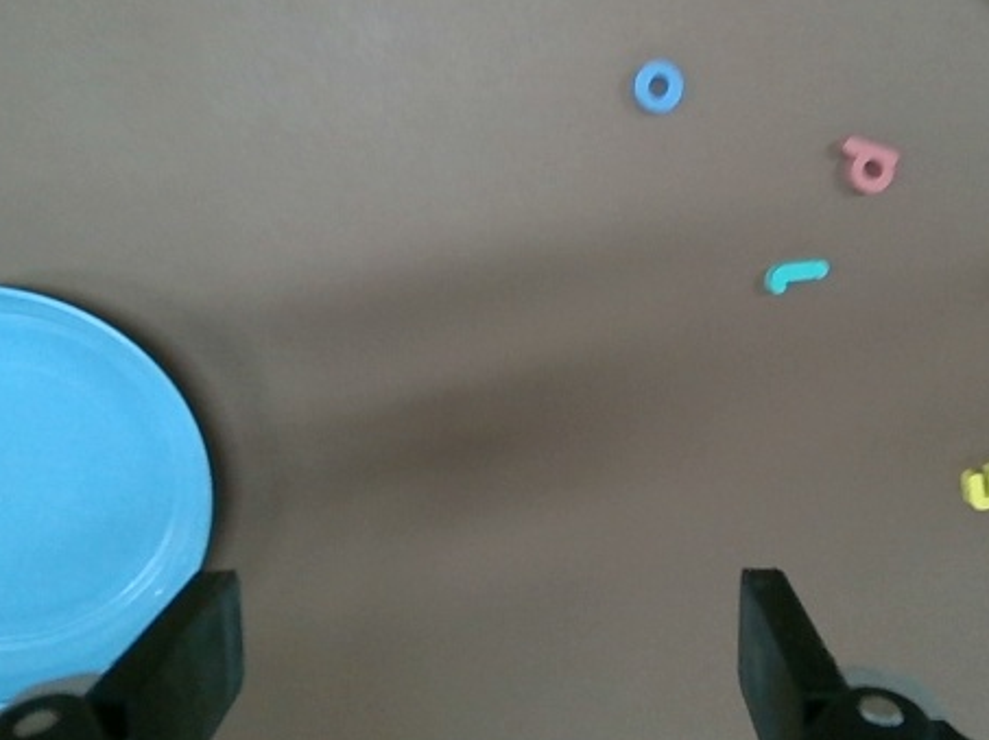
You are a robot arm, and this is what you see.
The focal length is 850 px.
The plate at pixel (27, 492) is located 329 mm from the end effector's fingertips.
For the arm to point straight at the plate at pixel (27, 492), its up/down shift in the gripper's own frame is 63 mm down.
